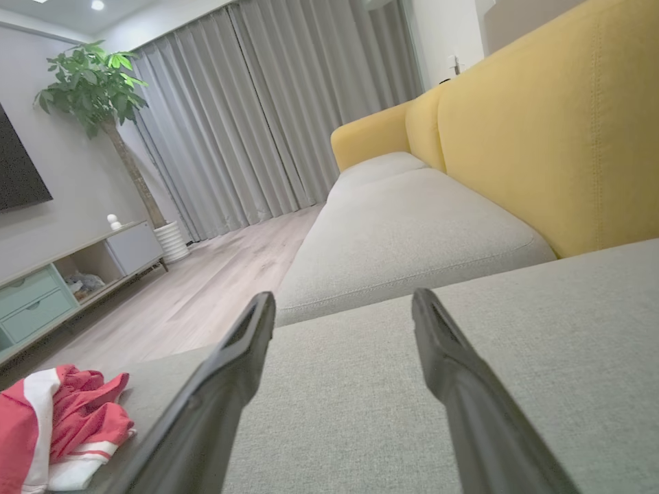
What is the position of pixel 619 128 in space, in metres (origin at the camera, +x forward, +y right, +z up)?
(0.464, 0.405, 0.166)

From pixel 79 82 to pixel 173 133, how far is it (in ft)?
3.405

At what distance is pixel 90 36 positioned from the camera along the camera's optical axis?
3.451 metres

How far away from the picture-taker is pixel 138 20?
3410mm

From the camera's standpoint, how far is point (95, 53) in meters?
2.933

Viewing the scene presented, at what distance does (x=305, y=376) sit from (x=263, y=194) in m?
3.720

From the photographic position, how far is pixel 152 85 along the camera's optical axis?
3.683 metres

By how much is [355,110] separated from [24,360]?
11.117ft

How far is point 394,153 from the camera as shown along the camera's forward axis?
2650 mm

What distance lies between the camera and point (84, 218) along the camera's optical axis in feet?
9.300

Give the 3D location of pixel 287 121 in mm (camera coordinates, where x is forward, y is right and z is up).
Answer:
(3671, -437, 1302)

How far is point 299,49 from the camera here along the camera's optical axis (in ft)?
11.330

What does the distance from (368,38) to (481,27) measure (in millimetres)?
2046

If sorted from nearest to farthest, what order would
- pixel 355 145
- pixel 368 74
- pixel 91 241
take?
pixel 91 241 < pixel 355 145 < pixel 368 74

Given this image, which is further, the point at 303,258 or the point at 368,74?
the point at 368,74

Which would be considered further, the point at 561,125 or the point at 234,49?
the point at 234,49

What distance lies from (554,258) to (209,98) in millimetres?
3824

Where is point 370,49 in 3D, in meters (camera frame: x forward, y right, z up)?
(3.398, 0.397, 1.898)

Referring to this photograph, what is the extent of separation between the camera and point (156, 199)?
372.1 centimetres

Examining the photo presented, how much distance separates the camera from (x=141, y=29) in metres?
3.437

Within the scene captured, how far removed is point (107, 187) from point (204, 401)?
3.732 m

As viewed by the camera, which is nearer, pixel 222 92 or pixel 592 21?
pixel 592 21

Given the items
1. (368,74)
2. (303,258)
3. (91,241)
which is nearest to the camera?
(303,258)
